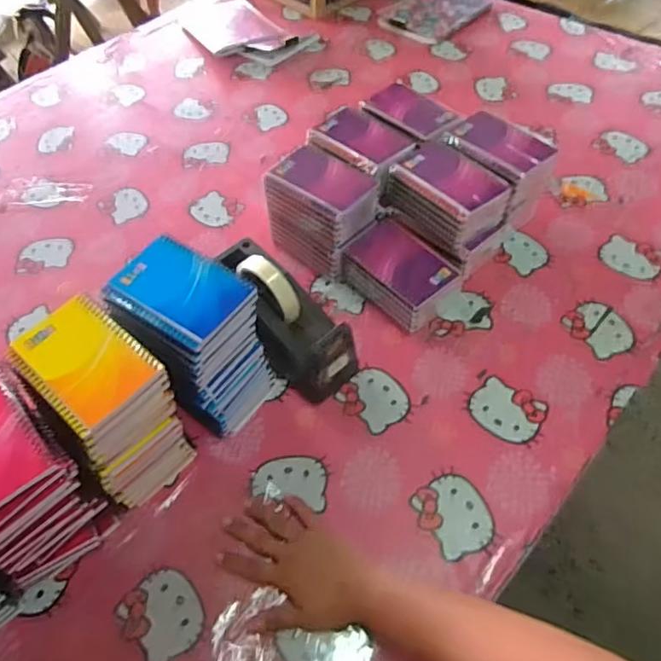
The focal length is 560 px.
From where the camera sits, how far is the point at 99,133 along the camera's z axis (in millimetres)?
993

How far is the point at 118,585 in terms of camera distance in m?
0.55

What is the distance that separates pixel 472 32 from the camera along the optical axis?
1.18 metres

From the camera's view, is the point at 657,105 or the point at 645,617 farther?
the point at 645,617

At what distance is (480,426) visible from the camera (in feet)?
2.17

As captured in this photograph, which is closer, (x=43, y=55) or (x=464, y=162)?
(x=464, y=162)

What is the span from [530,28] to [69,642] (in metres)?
1.32

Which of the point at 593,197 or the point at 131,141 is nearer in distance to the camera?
the point at 593,197

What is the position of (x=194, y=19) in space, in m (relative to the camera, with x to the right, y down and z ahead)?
(-0.327, -0.744, 1.287)

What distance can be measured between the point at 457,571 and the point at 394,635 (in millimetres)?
128

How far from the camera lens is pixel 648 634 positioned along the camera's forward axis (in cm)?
130.4

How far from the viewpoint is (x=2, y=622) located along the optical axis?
0.52m

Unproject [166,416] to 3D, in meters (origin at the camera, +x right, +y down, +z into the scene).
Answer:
(-0.162, 0.084, 0.540)

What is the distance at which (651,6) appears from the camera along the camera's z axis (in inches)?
77.22

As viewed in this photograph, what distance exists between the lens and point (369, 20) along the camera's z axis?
3.992 feet

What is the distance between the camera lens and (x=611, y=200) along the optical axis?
34.69 inches

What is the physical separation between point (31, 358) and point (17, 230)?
0.45 meters

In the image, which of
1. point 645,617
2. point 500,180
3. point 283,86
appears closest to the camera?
point 500,180

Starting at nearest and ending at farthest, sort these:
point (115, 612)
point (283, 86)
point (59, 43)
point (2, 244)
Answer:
1. point (115, 612)
2. point (2, 244)
3. point (283, 86)
4. point (59, 43)

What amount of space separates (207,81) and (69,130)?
0.29 meters

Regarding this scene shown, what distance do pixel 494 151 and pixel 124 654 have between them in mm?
728

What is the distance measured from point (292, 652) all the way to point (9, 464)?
1.004 ft

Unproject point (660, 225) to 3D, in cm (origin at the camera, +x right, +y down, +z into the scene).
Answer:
(47.5, -15.3, 84.9)
